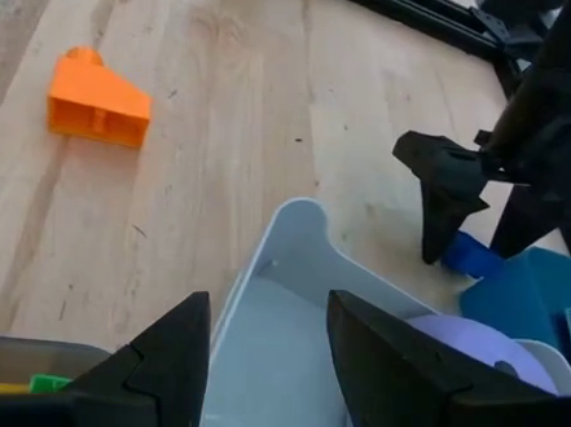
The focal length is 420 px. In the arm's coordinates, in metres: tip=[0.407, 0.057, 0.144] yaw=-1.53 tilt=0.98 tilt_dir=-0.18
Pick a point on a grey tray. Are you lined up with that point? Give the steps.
Grey tray: at (290, 325)
Going straight down, the gripper lands at: (162, 410)
Offset right in the picture ≈ 0.079 m
Offset up in the picture ≈ 0.057 m
Picture right, in the arm's axes = (cos(yaw), sin(yaw)) = (cos(-1.53), sin(-1.53)) = (0.041, -0.999)
Picture up, in the arm's axes = (-sin(yaw), cos(yaw)) = (0.999, 0.041)
Move = offset right × picture right + offset up × picture up = 0.079 × (0.041, -0.999) + 0.057 × (0.999, 0.041) = (0.060, -0.077) m
Target = tip + move = (0.407, 0.057) + (0.060, -0.077) = (0.467, -0.020) m
Length of the move = √(0.060² + (-0.077)²) = 0.098 m
Lined up (within 0.02 m)? 0.098 ≥ 0.02, so no
